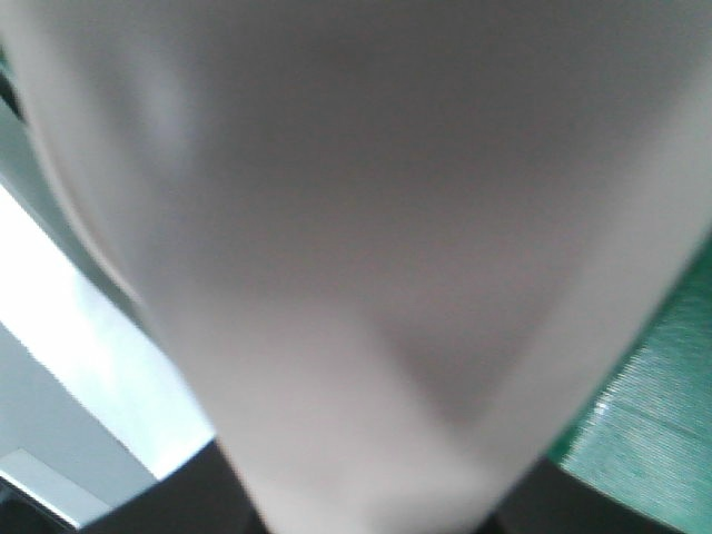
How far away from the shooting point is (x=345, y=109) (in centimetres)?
4.6

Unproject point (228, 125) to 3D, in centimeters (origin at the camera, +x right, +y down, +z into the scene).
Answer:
(-1.1, -1.1, 4.9)

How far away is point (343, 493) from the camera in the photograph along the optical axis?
2.64 inches

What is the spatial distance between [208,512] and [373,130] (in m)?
0.046

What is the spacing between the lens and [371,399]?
98 millimetres

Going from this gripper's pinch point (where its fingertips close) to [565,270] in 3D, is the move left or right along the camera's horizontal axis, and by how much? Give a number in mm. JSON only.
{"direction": "right", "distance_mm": 21}

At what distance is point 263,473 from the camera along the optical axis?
0.072m

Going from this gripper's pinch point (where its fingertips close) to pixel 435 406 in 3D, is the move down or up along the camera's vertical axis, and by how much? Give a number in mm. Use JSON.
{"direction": "down", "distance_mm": 26}

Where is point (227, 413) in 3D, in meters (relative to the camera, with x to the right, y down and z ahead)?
(-0.014, 0.018, 0.060)

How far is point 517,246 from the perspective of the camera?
5.2 cm

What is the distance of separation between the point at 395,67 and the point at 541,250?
2.3cm

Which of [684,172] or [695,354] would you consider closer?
[684,172]

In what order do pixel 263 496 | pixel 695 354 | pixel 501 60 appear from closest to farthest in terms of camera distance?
pixel 501 60, pixel 263 496, pixel 695 354

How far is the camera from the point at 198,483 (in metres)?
0.074

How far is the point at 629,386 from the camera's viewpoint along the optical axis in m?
0.207

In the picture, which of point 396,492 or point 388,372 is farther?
point 388,372

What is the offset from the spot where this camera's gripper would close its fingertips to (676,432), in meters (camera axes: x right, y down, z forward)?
(0.118, 0.037, 0.085)

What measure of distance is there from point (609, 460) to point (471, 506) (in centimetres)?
18.4

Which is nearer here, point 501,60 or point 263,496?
point 501,60

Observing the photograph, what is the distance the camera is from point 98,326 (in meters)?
0.231

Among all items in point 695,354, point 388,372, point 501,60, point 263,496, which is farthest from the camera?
point 695,354

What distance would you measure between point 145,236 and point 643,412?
20.6cm

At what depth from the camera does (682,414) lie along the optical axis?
7.99 inches

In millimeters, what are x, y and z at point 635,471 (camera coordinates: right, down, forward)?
(108, 85, 215)

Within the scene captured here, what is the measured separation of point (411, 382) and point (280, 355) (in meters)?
0.152

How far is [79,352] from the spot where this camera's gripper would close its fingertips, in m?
0.168
